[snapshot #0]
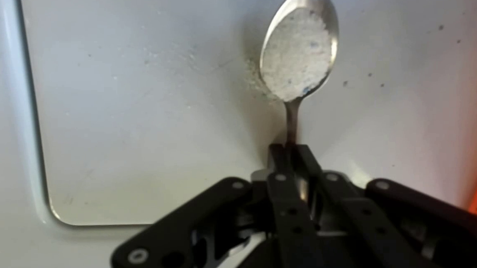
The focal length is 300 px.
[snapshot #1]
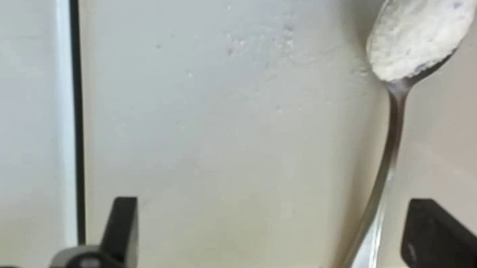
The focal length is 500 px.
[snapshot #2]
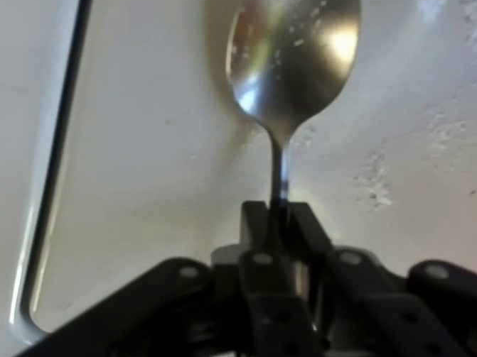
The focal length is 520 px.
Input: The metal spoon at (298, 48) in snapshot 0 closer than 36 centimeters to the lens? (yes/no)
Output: yes
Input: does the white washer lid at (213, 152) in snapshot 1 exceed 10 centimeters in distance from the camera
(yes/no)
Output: yes
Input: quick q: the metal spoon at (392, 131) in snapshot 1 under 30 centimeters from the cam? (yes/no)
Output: yes
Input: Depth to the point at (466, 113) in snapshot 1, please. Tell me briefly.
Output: Close to 21.3 centimeters.
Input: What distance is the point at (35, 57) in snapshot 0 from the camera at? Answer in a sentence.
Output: I'd estimate 14.0 centimeters.
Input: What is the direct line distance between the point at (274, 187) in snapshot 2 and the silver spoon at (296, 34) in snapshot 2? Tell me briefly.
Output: About 4.8 centimeters apart.
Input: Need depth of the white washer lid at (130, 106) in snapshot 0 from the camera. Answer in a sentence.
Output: That's 15.2 centimeters.
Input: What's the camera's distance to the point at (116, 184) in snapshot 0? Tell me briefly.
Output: Approximately 16.7 centimeters.
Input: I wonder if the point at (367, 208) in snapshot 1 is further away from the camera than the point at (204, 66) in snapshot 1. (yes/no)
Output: yes
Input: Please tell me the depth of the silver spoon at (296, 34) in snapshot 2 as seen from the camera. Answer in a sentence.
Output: It's roughly 14.5 centimeters from the lens.
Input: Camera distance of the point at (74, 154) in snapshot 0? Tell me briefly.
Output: Roughly 15.8 centimeters from the viewpoint.
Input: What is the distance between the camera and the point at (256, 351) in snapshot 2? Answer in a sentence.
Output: It's 8.9 centimeters away.
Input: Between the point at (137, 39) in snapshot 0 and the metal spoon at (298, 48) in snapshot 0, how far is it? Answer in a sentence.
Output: My estimate is 7.8 centimeters.
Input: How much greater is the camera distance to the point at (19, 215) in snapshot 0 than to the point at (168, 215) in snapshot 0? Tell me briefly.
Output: 6.2 centimeters, approximately.
